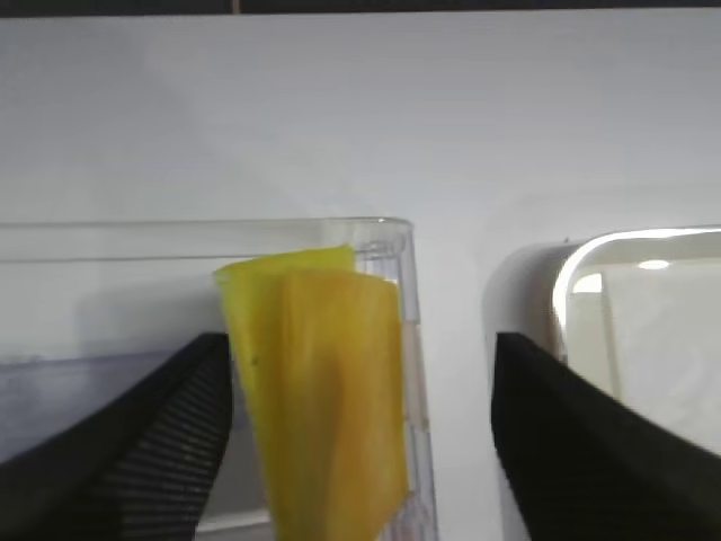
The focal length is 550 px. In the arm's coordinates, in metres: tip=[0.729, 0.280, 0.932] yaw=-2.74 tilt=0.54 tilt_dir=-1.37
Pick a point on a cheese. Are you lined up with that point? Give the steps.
Cheese: pixel (322, 382)
Where the gripper would land: (347, 361)
Gap right in the image ≈ -0.008 m
Gap up in the image ≈ -0.005 m
Image right, in the arm's axes = (cos(yaw), sin(yaw)) = (cos(-2.74), sin(-2.74)) = (-0.920, -0.391)
Image up, in the arm's axes = (-sin(yaw), cos(yaw)) = (0.391, -0.920)
Move = gap right * image right + gap up * image up = -0.008 * (-0.920, -0.391) + (-0.005) * (0.391, -0.920) = (0.005, 0.008) m
New position = tip + move = (0.729, 0.280) + (0.005, 0.008) = (0.734, 0.288) m
Distance to move = sqrt(0.005^2 + 0.008^2) = 0.009 m
Lined up (within 0.02 m)? 0.009 < 0.02, so yes
